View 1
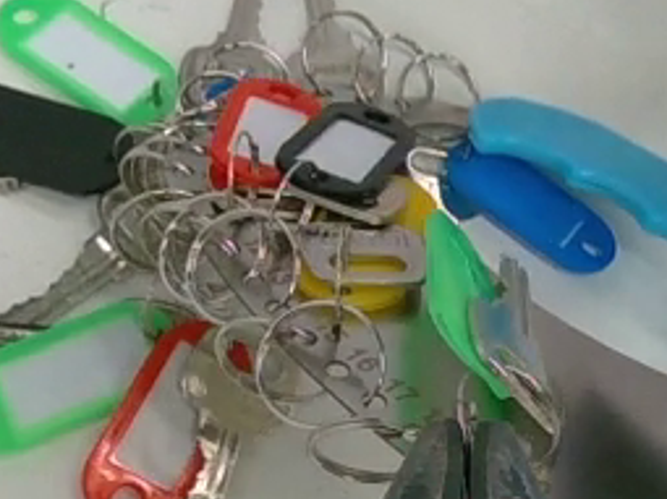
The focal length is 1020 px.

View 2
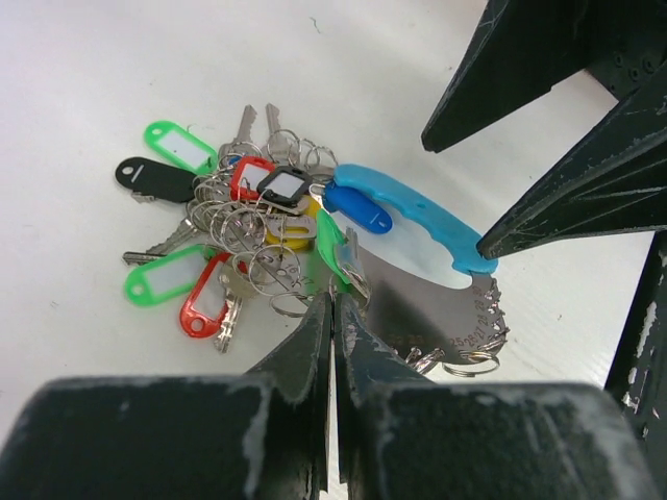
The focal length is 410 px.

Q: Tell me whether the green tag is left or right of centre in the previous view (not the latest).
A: left
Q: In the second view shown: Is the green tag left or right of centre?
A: left
